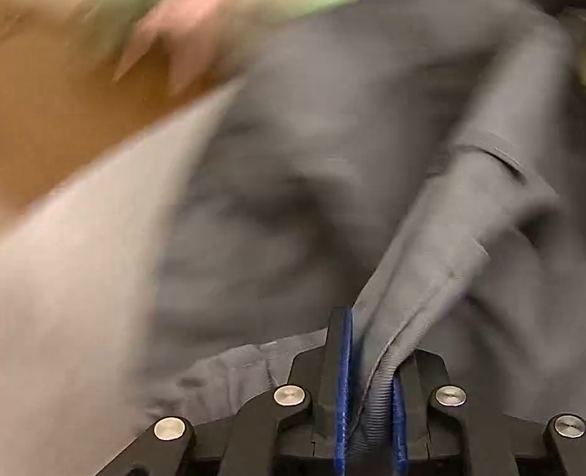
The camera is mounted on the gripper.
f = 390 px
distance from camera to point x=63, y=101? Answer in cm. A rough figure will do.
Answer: Its depth is about 131cm.
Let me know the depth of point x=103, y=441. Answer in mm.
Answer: 182mm.
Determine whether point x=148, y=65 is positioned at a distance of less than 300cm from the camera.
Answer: Yes.
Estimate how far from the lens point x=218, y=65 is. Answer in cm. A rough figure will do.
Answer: I'd estimate 181cm.
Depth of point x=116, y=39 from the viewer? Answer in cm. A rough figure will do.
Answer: It's roughly 180cm from the lens.
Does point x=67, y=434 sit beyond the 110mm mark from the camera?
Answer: Yes.
